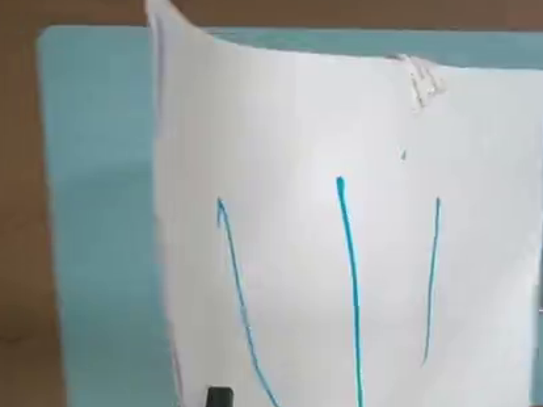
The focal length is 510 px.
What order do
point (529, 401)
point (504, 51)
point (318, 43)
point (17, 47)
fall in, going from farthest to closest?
1. point (529, 401)
2. point (504, 51)
3. point (318, 43)
4. point (17, 47)

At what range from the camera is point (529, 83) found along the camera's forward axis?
29.7cm

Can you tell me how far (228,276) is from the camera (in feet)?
0.886

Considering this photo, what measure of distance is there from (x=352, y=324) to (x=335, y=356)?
0.021 metres

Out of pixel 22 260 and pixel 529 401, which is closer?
pixel 22 260

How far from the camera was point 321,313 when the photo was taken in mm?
282

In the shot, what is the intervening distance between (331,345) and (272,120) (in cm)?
12.9

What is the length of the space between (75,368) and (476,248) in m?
0.236

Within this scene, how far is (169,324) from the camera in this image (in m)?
0.275

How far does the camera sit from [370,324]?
0.289m

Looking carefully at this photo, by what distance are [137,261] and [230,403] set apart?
0.485 feet

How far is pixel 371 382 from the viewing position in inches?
11.59

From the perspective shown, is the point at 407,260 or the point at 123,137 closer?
the point at 123,137

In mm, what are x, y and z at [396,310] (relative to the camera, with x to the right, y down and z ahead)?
(71, 61, 291)

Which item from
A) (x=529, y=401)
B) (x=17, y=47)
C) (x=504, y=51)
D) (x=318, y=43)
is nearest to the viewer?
(x=17, y=47)

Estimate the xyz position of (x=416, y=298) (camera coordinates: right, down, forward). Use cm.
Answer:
(8.2, 5.5, 29.3)

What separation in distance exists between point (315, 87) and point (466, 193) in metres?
0.104

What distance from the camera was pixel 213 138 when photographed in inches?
10.19

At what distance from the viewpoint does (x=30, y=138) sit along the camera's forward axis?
25.0cm

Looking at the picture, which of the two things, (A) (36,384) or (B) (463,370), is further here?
(B) (463,370)

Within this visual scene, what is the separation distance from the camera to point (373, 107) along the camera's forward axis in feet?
0.900

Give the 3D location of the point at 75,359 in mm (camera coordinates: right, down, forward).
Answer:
(-107, 85, 265)

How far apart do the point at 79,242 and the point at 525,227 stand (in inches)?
9.91
